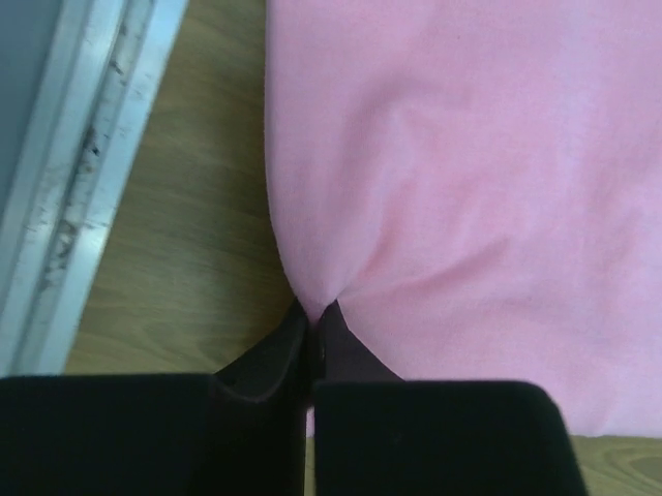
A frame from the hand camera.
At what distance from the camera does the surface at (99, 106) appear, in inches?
Approx. 6 inches
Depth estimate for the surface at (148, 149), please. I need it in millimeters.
Approx. 146 millimeters
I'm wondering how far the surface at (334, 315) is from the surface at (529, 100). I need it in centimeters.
Approx. 11 centimeters
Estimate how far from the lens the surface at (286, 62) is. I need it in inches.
Approx. 5 inches
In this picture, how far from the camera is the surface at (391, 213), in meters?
Approx. 0.16 meters
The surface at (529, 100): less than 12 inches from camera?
Yes
